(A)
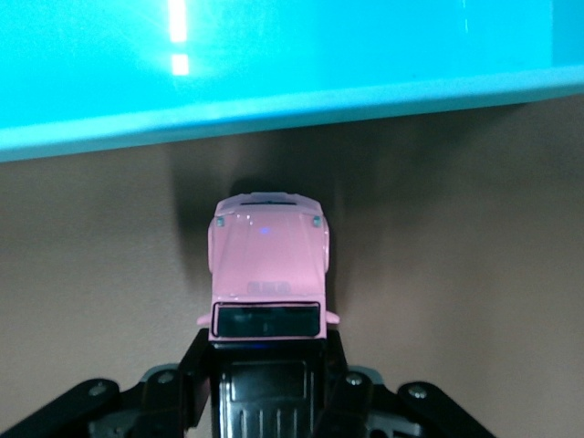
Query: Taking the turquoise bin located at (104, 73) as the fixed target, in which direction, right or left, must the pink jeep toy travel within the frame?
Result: Left.
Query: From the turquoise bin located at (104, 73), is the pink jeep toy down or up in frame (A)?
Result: Down.
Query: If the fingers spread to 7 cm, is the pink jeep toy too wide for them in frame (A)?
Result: No.
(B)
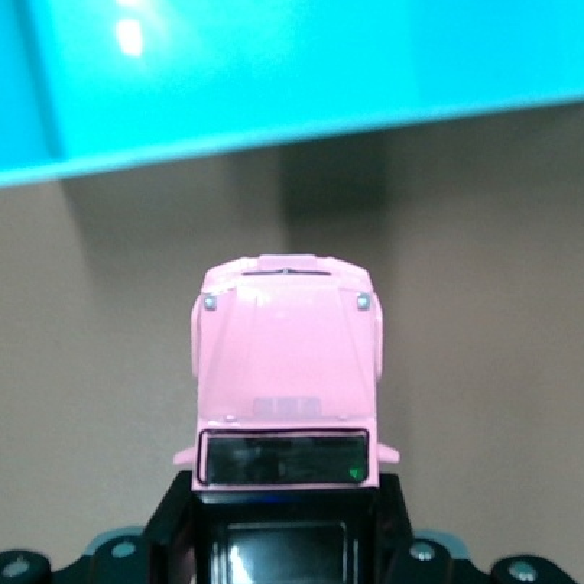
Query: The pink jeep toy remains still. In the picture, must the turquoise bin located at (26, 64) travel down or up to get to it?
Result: Down.
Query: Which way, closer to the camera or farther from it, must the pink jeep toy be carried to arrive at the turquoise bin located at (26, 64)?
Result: Farther.
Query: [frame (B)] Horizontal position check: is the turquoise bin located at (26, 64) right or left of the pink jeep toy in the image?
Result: Left.
